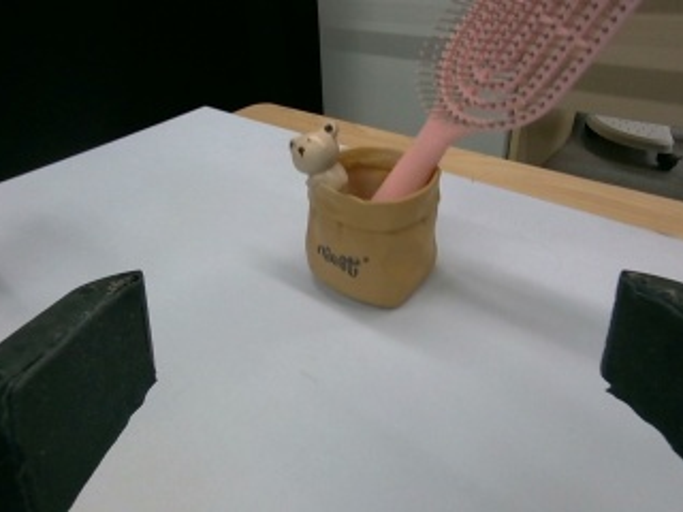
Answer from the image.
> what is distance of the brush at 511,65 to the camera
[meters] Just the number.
0.230
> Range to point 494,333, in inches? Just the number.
10.4
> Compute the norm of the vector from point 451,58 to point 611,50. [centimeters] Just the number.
122.3
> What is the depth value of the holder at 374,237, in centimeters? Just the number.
25.4
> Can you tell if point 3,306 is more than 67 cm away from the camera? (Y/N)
N
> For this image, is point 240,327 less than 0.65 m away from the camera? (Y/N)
Y
